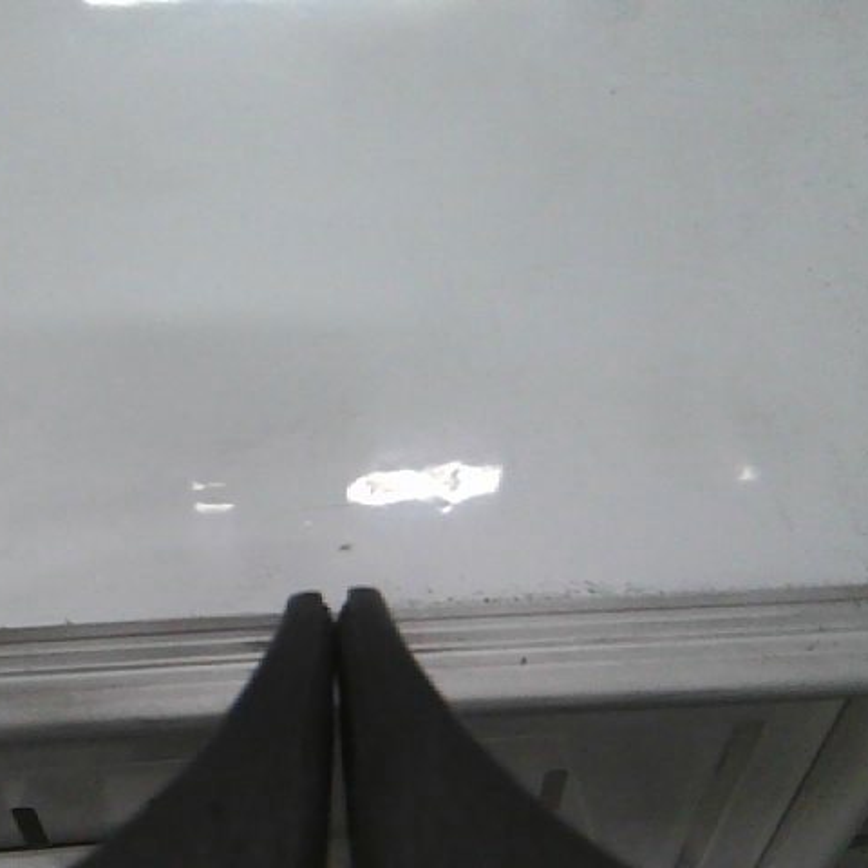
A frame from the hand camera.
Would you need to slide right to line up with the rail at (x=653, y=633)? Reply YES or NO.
YES.
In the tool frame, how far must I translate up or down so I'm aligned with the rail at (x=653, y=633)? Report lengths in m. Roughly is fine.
Down: 0.03m.
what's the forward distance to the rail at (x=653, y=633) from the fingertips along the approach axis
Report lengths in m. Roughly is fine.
About 0.04m.
